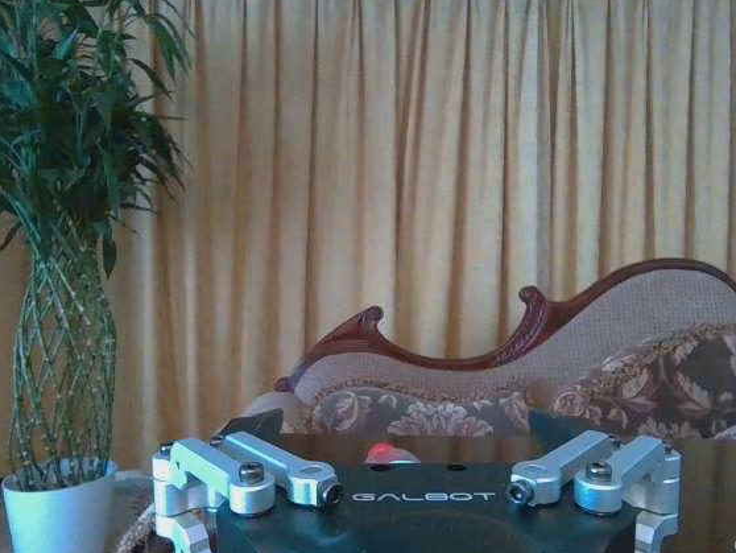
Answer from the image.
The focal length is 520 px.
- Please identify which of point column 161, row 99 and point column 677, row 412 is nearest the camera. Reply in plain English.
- In the depth comparison of point column 161, row 99 and point column 677, row 412, the closer one is point column 677, row 412.
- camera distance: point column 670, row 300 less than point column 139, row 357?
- Yes.
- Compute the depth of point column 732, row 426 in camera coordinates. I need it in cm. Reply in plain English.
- The distance between the lens and point column 732, row 426 is 140 cm.
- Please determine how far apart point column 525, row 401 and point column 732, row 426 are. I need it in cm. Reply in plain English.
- distance from point column 525, row 401 to point column 732, row 426 is roughly 57 cm
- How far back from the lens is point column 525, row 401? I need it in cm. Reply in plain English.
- Point column 525, row 401 lies at roughly 163 cm from the camera.
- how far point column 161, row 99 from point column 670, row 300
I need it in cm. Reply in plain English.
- The estimated distance from point column 670, row 300 to point column 161, row 99 is 224 cm.
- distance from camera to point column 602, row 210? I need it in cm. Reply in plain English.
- Point column 602, row 210 is at a depth of 238 cm.
